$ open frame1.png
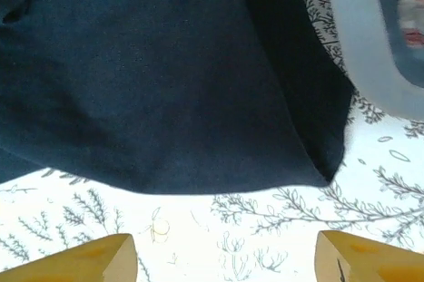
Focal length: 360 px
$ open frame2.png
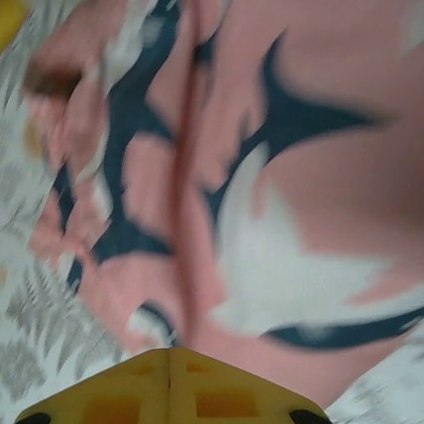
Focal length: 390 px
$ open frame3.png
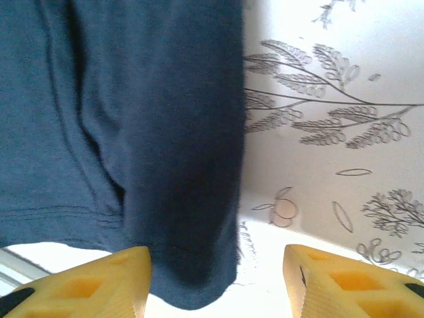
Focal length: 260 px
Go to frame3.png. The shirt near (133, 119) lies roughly 0.061 metres from the fingertips.
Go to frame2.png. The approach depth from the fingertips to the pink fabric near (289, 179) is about 0.071 metres.
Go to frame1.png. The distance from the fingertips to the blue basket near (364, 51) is 0.062 metres.
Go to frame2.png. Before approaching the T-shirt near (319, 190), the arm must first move 0.056 metres right and 0.022 metres up.
